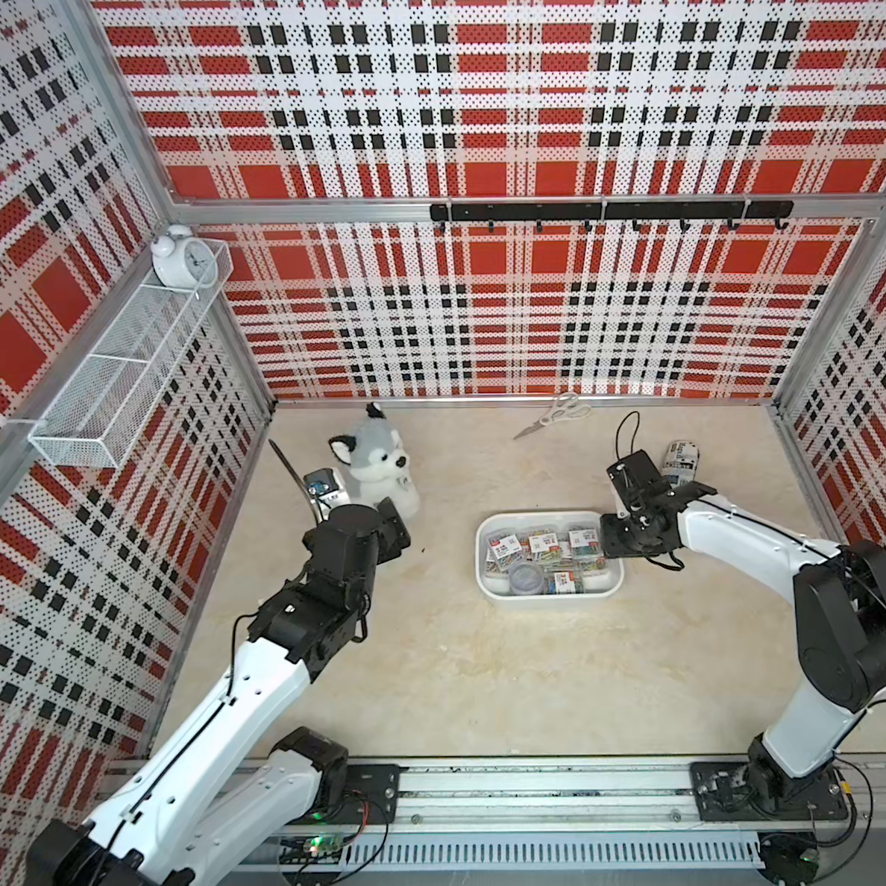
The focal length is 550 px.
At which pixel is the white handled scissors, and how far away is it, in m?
(566, 405), 1.226 m
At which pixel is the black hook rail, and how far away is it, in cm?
(585, 212), 90.4 cm
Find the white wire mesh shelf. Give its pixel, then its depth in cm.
(98, 420), 69.5 cm
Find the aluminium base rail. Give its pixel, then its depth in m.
(549, 819), 0.741 m
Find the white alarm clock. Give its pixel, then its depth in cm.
(180, 260), 81.1 cm
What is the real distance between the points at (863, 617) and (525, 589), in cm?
50.0
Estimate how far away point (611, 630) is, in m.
0.90
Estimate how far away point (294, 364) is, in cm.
120.0
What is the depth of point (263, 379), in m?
1.22
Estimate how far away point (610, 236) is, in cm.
98.5
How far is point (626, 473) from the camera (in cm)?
76.1
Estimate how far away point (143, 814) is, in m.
0.41
